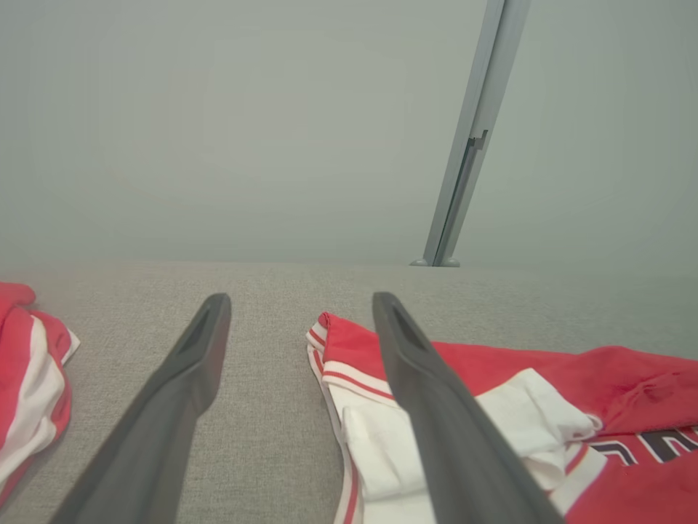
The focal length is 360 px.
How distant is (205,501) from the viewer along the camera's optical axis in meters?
0.17

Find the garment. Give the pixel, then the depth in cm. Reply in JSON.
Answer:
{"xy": [642, 407], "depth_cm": 24.9}

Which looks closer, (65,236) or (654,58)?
(65,236)

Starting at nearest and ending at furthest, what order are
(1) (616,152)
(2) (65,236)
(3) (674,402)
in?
(3) (674,402) → (2) (65,236) → (1) (616,152)

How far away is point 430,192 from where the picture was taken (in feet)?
2.35

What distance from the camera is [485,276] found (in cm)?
45.4

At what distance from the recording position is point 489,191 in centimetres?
74.8

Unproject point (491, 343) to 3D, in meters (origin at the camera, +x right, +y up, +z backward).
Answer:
(0.123, -0.071, -0.318)

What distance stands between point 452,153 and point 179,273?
0.54 meters

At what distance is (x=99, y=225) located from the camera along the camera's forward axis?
59.6cm

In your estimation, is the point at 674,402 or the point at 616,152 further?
the point at 616,152

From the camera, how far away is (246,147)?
0.60m

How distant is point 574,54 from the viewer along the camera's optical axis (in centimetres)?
66.0

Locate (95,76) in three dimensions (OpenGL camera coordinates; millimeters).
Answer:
(-386, 286, -504)

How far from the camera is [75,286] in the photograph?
0.32 m

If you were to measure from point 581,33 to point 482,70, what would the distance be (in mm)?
179

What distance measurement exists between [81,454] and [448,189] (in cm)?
69.4

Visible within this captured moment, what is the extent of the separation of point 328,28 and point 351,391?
0.56 metres
